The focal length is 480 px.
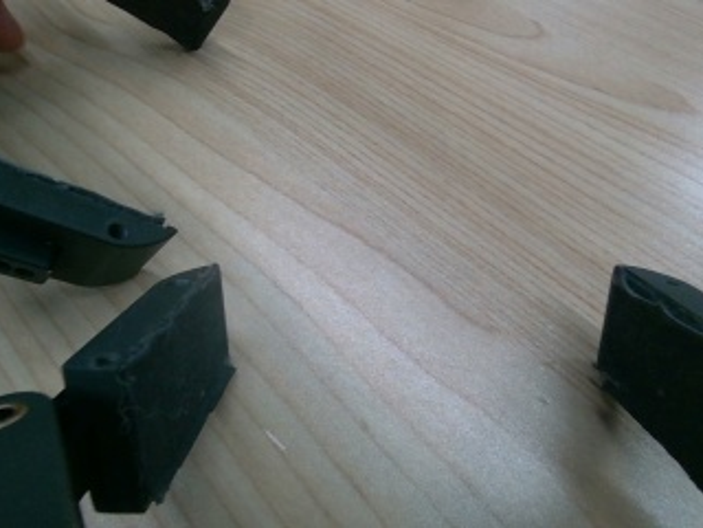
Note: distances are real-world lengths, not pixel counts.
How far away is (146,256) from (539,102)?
0.113 metres

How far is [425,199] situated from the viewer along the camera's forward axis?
0.397 ft

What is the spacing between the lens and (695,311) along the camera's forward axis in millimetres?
66

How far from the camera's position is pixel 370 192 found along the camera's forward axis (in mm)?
123

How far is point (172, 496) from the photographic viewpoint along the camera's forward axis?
9.1 cm

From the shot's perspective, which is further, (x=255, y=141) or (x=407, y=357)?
(x=255, y=141)

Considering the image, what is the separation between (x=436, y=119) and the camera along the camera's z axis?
5.28 inches

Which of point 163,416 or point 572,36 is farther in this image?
point 572,36

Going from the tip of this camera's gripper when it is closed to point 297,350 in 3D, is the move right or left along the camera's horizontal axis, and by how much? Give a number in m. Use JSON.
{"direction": "left", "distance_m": 0.026}

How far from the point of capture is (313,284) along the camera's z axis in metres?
0.111

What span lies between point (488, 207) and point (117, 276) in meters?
0.088

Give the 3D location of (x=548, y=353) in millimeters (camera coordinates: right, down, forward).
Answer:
(42, 19, 101)

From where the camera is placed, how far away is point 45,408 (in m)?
0.057

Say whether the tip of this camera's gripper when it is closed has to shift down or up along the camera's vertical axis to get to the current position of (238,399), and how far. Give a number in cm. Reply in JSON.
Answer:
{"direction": "down", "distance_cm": 2.1}

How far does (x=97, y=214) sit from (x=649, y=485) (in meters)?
0.117

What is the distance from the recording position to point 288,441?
3.72 inches

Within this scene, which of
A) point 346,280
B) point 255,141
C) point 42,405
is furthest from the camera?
point 255,141

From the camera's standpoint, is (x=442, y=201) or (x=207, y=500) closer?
(x=207, y=500)

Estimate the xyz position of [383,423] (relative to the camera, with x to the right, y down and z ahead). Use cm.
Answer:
(0.6, 3.2, 9.5)

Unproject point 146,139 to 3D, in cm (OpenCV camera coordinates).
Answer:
(-5.7, -3.4, 13.5)

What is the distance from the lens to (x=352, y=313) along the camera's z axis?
0.107 meters

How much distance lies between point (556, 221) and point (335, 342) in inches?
2.46

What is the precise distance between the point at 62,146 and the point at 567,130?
140 millimetres

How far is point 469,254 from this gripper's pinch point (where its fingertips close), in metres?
0.016

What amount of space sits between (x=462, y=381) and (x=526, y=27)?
0.120 meters

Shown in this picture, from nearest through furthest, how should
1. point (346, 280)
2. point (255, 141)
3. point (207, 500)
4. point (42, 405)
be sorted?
point (42, 405)
point (207, 500)
point (346, 280)
point (255, 141)

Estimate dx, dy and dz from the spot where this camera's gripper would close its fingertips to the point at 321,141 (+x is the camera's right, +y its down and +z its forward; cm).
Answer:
(-2.2, -4.0, 2.0)
